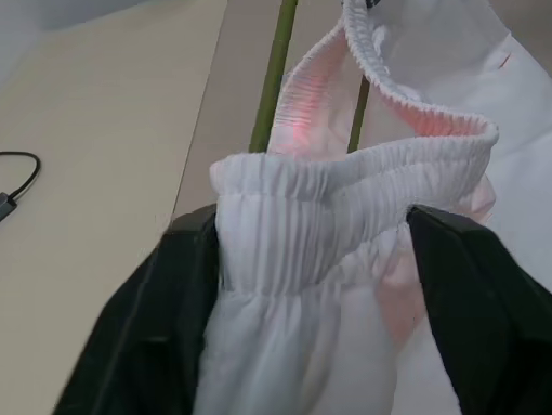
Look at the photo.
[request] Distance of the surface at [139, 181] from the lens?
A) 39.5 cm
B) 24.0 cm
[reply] A
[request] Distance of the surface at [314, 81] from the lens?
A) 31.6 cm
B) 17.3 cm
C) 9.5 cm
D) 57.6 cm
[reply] B
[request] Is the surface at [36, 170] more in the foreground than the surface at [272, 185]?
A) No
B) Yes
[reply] A
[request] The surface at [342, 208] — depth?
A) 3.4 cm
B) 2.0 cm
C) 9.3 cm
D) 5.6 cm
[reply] C
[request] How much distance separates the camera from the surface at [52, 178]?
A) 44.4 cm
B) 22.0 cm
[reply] A
